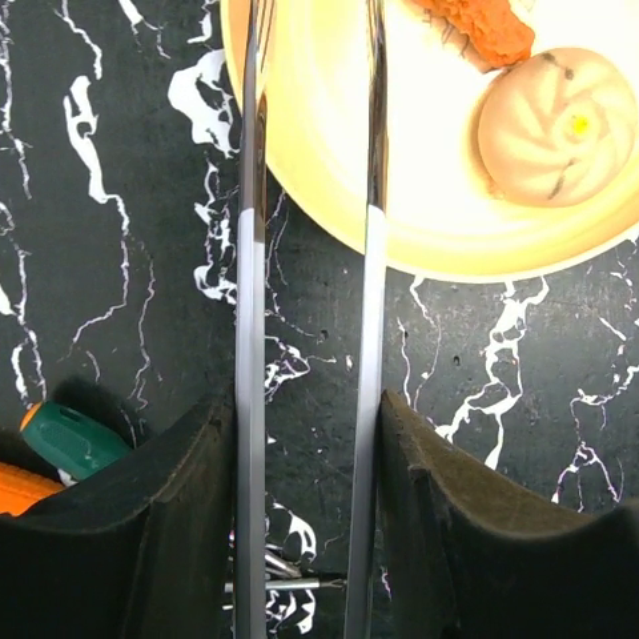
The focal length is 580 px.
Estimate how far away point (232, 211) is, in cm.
25.5
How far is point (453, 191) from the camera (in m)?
0.242
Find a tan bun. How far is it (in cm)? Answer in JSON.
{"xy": [559, 119], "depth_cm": 20.4}
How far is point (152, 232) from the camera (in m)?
0.258
